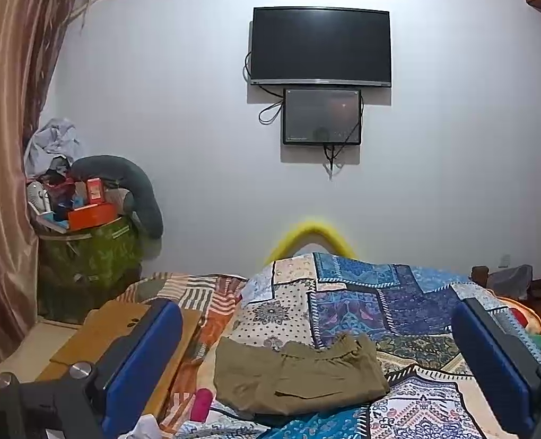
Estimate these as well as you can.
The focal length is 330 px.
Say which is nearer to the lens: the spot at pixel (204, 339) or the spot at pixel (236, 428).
spot at pixel (236, 428)

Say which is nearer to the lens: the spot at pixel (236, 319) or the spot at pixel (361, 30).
spot at pixel (236, 319)

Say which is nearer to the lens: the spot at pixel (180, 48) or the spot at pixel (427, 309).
spot at pixel (427, 309)

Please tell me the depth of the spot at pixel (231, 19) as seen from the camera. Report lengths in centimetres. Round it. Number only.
155

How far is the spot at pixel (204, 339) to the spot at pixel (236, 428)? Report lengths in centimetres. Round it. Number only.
48

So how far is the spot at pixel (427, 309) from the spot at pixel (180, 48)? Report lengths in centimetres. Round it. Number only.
173

